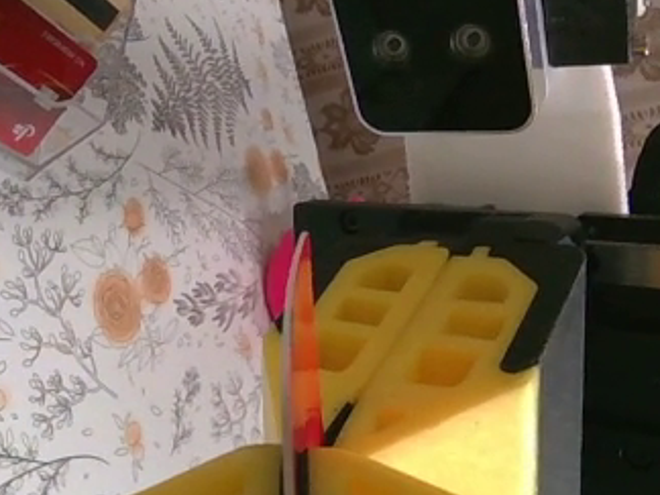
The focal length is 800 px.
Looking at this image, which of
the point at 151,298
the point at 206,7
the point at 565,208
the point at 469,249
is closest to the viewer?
the point at 469,249

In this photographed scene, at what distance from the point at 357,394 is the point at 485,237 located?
0.169 ft

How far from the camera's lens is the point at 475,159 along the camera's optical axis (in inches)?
7.32

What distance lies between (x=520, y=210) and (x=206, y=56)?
1.365 ft

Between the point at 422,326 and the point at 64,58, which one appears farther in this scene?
the point at 64,58

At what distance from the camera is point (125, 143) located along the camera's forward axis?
446 mm

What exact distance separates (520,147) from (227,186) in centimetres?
39.0

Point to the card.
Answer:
(306, 347)

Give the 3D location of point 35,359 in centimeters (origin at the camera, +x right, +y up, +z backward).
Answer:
(-13.2, -5.0, -35.1)

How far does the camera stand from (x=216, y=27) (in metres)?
0.585

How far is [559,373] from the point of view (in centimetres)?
13.8

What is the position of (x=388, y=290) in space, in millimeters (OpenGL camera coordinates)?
(11, -8, -159)

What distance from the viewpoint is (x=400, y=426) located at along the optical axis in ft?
0.394

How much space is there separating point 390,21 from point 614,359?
0.085 metres

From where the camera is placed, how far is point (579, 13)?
161 millimetres

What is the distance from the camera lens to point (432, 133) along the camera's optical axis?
0.587 feet

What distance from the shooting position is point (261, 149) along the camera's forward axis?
0.619 meters

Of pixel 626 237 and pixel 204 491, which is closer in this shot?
pixel 204 491
